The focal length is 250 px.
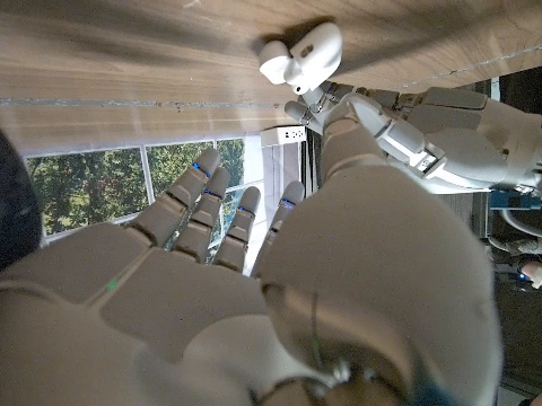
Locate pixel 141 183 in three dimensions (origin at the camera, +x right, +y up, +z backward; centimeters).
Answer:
(-28.0, 3.9, -51.4)

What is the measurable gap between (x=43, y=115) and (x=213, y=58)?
7.64 inches

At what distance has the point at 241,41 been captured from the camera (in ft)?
0.559

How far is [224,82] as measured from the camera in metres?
0.250

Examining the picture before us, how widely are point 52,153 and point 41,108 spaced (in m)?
0.242

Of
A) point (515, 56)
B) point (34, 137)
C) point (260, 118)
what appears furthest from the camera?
point (260, 118)

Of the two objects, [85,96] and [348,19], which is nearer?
[348,19]

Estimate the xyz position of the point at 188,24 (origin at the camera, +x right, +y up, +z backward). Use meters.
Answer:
(-0.046, 0.090, -0.136)

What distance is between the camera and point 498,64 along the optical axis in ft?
1.426

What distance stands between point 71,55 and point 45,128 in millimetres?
209

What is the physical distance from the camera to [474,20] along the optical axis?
226 mm

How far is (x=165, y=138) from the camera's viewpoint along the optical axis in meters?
0.543

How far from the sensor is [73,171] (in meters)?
0.418

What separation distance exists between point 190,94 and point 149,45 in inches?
4.50

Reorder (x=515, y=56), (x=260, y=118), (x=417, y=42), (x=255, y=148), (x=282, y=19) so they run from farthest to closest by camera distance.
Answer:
(x=255, y=148), (x=260, y=118), (x=515, y=56), (x=417, y=42), (x=282, y=19)

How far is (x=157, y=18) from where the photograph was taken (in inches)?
4.89

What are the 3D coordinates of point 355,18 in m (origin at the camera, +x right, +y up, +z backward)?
(0.053, 0.110, -0.174)

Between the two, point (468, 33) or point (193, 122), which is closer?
point (468, 33)

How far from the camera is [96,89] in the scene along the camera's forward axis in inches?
7.78

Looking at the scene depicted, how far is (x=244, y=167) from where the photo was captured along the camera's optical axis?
29.77 inches

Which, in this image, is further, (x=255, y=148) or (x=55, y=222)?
(x=255, y=148)

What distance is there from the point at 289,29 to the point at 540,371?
230.4 centimetres

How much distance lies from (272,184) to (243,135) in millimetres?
205
